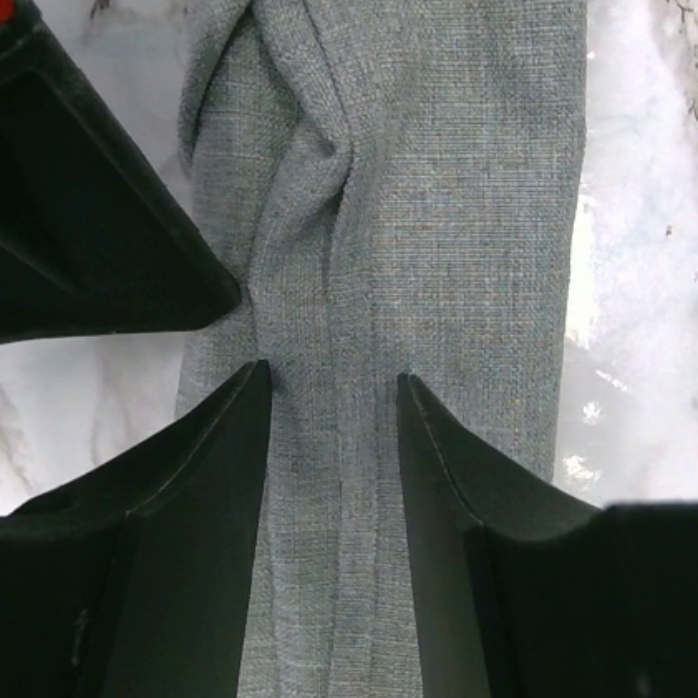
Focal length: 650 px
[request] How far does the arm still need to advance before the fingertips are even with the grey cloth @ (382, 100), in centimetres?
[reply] 4.7
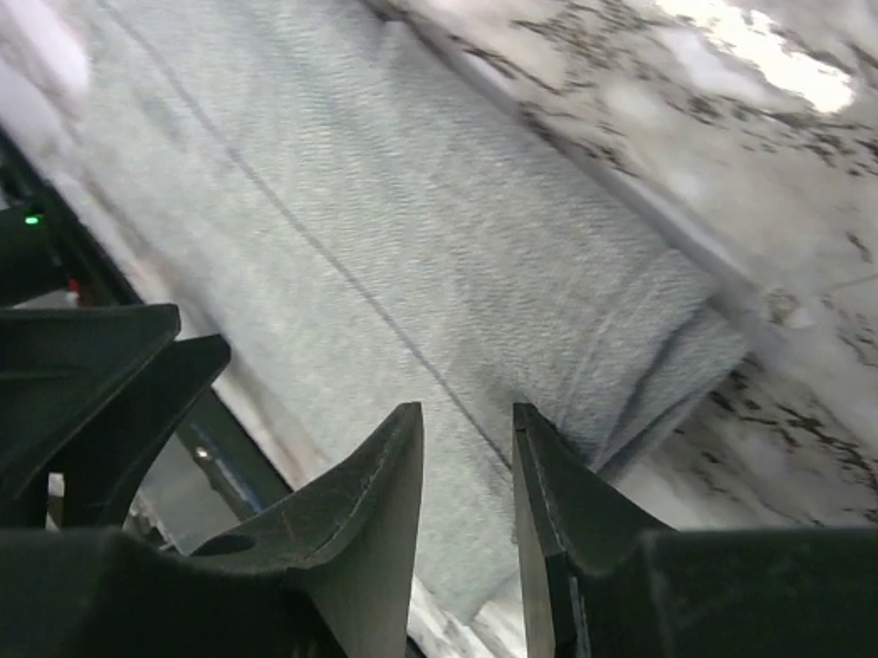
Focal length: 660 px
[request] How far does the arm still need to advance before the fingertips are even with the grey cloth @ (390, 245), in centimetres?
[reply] 4.3
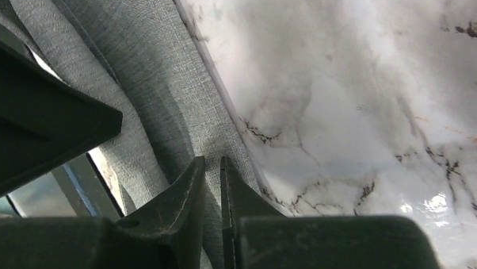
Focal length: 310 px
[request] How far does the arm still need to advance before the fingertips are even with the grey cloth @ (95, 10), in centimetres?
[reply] 6.7
